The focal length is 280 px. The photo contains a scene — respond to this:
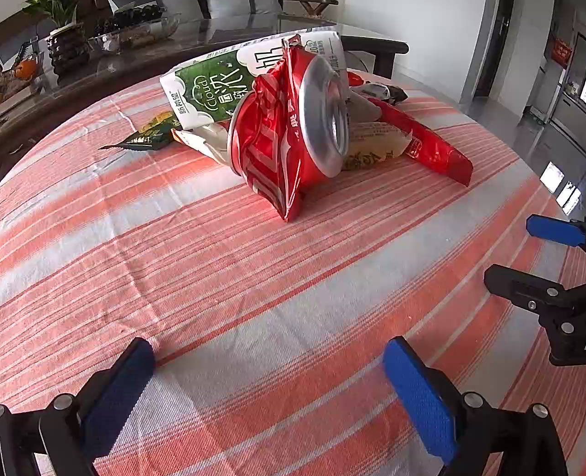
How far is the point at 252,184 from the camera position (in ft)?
0.468

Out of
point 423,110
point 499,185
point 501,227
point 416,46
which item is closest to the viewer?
point 501,227

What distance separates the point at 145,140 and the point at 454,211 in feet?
0.793

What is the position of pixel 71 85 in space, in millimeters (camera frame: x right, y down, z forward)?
(-367, -279, 316)

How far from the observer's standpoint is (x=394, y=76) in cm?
204.3

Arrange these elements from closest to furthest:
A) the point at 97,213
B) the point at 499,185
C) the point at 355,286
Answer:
the point at 355,286, the point at 97,213, the point at 499,185

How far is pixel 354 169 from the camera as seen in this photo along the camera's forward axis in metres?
0.198

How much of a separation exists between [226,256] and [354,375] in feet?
0.275

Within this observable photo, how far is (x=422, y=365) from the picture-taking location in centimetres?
8.5

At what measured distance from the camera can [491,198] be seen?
0.202 m

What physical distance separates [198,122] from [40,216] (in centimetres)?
14.4

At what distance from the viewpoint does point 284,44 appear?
121 millimetres

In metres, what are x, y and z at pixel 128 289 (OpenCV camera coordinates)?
(-0.082, 0.024, 0.121)

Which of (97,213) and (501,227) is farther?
(501,227)

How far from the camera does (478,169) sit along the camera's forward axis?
0.766 ft

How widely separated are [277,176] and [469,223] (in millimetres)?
140

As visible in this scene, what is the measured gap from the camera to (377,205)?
0.174m

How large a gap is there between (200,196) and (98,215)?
7.2 centimetres

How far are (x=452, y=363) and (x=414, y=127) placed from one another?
0.593 ft

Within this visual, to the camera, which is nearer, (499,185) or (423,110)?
(499,185)

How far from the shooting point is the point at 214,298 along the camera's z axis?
0.402ft

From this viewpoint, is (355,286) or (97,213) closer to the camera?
(355,286)

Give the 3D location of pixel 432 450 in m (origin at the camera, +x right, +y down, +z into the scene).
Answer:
(0.044, 0.061, 0.058)
